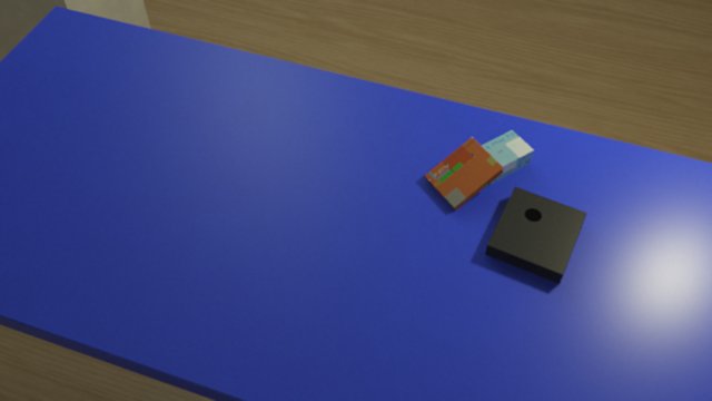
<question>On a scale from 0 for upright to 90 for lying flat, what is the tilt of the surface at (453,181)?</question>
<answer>68 degrees</answer>
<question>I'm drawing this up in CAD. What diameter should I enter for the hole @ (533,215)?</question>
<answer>22 mm</answer>
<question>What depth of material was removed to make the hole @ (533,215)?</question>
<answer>14 mm</answer>
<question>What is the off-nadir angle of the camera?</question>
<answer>39 degrees</answer>
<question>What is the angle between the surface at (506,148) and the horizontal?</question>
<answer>0 degrees</answer>
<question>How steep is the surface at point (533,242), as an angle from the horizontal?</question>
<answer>0 degrees</answer>
